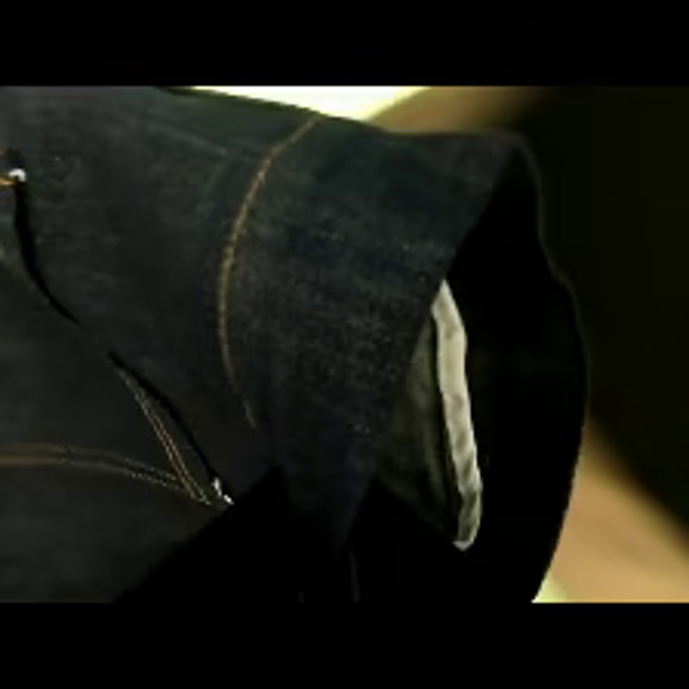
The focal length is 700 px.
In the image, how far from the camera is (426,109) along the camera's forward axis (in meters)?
0.277
